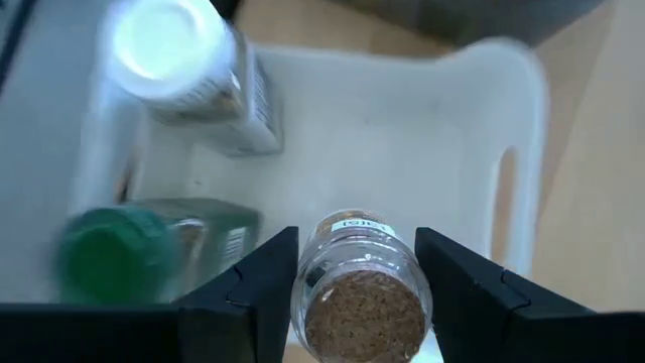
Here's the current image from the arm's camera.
If someone wants the gripper to back off from the white-capped bottle located at <181, 61>, which way, right or left, should they move it in the camera's view?
(a) left (b) right
(b) right
As the camera sees it, are both 'the gripper isn't right of the green-capped bottle located at <131, 251>' and 'the green-capped bottle located at <131, 251> isn't left of the gripper' true?
(a) no (b) yes
(a) no
If a scanner read this picture from top to bottom, which of the green-capped bottle located at <131, 251> or the white-capped bottle located at <181, 61> would get scanned last?
(a) the green-capped bottle (b) the white-capped bottle
(a) the green-capped bottle
Does a leftward nudge carry the green-capped bottle located at <131, 251> toward the centre or away from the centre of the image?
(a) away from the centre (b) toward the centre
(a) away from the centre
